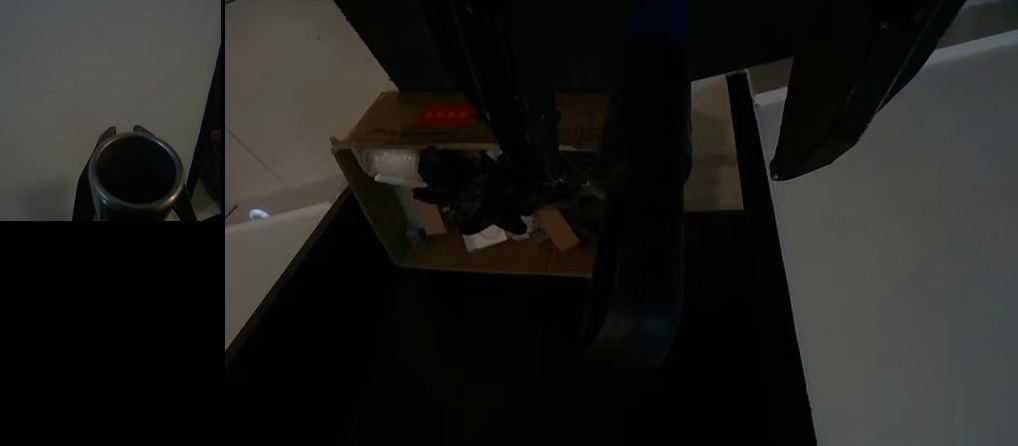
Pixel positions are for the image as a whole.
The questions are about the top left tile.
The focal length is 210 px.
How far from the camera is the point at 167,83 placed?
1.135 ft

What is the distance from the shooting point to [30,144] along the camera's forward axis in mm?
332

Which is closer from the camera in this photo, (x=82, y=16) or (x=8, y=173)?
(x=82, y=16)

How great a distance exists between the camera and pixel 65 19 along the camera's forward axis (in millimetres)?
244

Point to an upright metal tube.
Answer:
[135, 169]

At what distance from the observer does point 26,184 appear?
1.238 feet

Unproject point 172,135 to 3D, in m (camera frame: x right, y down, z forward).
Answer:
(0.127, 0.051, 0.429)

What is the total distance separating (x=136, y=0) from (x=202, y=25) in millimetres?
110

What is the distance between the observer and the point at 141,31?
280 millimetres

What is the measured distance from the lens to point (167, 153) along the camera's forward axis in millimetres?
64

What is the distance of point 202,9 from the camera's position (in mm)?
285

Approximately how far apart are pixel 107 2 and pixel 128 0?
26mm

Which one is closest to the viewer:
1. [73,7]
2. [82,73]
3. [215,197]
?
[73,7]

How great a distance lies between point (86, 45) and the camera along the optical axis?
0.27m

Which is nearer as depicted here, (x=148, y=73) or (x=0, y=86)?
(x=0, y=86)

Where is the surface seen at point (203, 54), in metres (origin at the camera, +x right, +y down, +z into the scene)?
(0.146, -0.088, 0.332)

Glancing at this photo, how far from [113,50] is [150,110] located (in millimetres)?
135

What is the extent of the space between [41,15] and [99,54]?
84 mm
